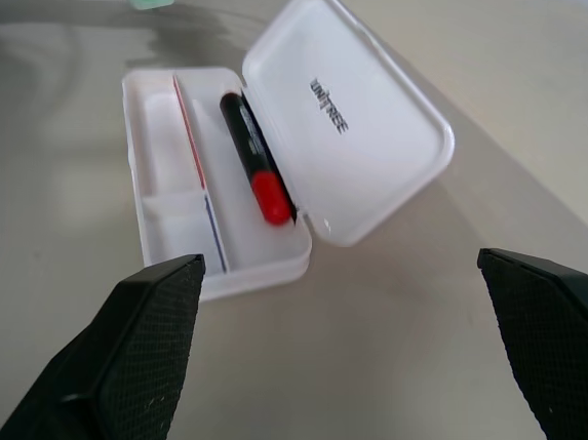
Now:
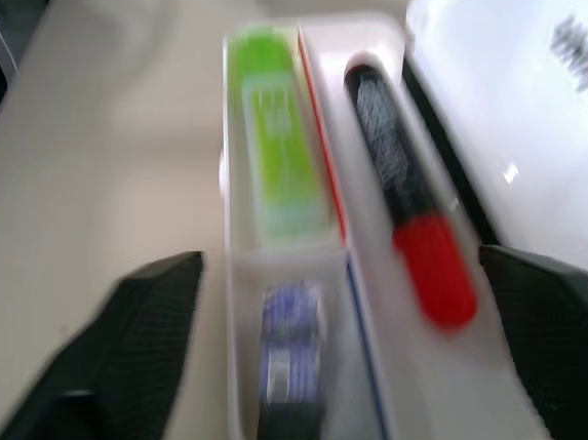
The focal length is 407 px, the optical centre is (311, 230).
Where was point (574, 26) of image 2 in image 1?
[316, 83]
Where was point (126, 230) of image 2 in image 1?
[65, 204]
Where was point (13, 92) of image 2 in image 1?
out of view
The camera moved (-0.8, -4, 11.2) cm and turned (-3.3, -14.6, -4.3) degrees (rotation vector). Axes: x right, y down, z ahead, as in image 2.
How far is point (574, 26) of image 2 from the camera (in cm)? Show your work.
Same point in image 1: (316, 83)
Lens distortion: small
Without the rotation = (316, 83) rotated by (3.3, 14.6, 4.3) degrees = (437, 54)
Parallax in x = 437 − 574 = -137 px
Pixels from centre = 437 − 311 = 126 px
Depth = (focal length × move right − pixels from centre × move ahead) ÷ parallax = (407 × (-0.8) − 126 × 11.2) ÷ (-137) = (-325.6 − 1411.2) ÷ (-137) = -1736.8 ÷ (-137) = 12.7 cm
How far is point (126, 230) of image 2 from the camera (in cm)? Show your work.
Same point in image 1: (65, 204)
Lens distortion: small
Without the rotation = (65, 204) rotated by (3.3, 14.6, 4.3) degrees = (192, 171)
Parallax in x = 192 − 126 = 66 px
Pixels from centre = 192 − 311 = -119 px
Depth = (focal length × move right − pixels from centre × move ahead) ÷ parallax = (407 × (-0.8) − (-119) × 11.2) ÷ 66 = (-325.6 − (-1332.8)) ÷ 66 = 1007.2 ÷ 66 = 15.3 cm
